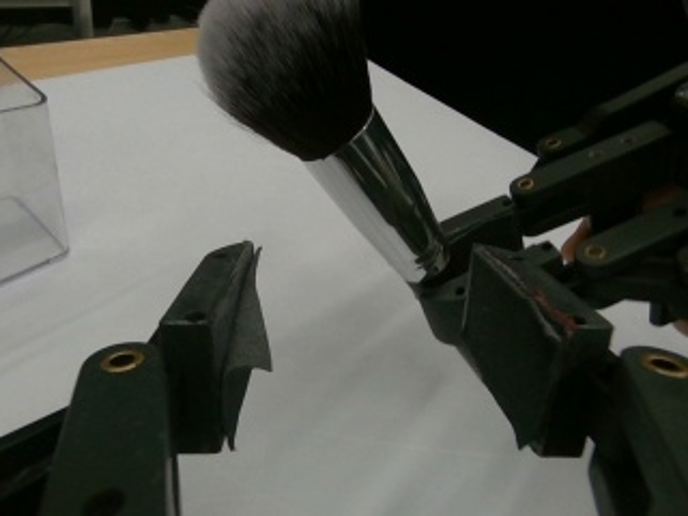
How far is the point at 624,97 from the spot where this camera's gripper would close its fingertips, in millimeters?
115

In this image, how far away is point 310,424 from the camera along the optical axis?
0.679 ft

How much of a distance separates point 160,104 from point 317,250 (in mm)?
185

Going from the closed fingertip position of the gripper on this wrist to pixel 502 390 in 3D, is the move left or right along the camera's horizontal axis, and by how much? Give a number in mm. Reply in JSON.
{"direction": "right", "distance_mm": 24}

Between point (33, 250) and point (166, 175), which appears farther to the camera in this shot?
point (166, 175)

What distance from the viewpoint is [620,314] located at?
319mm

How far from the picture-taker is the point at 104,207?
10.34 inches

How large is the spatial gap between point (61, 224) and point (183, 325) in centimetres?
18.5

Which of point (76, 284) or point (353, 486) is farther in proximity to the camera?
point (76, 284)

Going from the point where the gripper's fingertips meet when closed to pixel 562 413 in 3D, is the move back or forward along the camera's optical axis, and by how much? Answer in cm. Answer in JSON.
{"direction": "back", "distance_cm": 4.3}

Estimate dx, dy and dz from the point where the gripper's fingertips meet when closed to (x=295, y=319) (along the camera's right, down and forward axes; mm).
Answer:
(-29, 26, 134)

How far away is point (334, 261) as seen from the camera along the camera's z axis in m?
0.288

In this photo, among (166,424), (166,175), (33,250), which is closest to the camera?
(166,424)

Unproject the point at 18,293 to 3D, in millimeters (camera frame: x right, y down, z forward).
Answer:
(-153, 17, 208)

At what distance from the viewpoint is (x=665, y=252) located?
122 mm

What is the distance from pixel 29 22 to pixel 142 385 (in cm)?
217.9

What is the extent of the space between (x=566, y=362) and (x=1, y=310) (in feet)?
0.751

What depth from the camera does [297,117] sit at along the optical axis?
3.84 inches

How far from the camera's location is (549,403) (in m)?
0.070

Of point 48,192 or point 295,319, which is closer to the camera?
point 48,192

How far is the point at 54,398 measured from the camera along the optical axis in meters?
0.181

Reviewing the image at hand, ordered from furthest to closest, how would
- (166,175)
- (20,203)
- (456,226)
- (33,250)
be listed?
(166,175)
(33,250)
(20,203)
(456,226)

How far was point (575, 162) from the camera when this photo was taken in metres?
0.152

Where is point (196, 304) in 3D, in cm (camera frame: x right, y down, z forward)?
(-2.5, 0.8, 7.7)

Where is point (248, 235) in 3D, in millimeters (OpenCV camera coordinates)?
(-59, -14, 282)

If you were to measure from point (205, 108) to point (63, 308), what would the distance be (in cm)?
21.8

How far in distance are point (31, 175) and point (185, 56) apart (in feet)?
0.935
